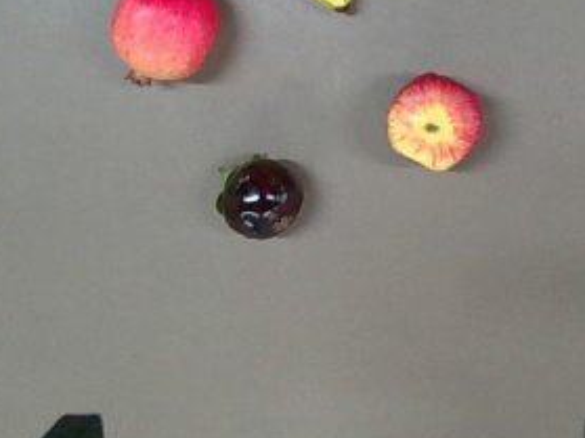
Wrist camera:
Is the apple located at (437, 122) wider than 0.05 m across? Yes.
Is the dark berry too wide to fit between gripper fingers opened all the way to 0.03 m? Yes.
where is the apple located at (437, 122) relative to the dark berry located at (258, 202) in camera left/right, up/down, forward/back terms? Measure in m. No need to be exact. Positive means right and down and forward. (0.13, -0.06, -0.03)
